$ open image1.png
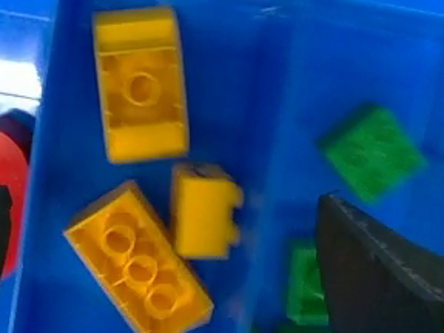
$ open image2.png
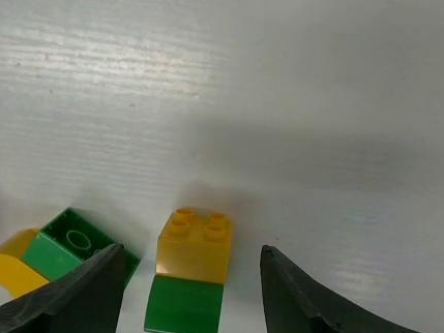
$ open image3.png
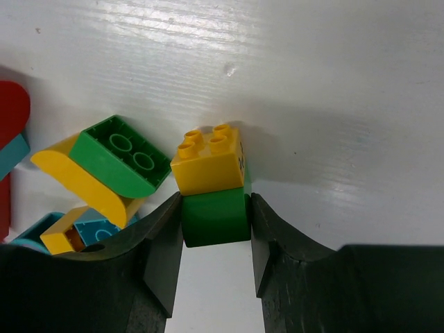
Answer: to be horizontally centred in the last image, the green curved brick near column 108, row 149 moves right.
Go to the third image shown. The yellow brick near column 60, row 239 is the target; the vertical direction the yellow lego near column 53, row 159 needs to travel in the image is down.
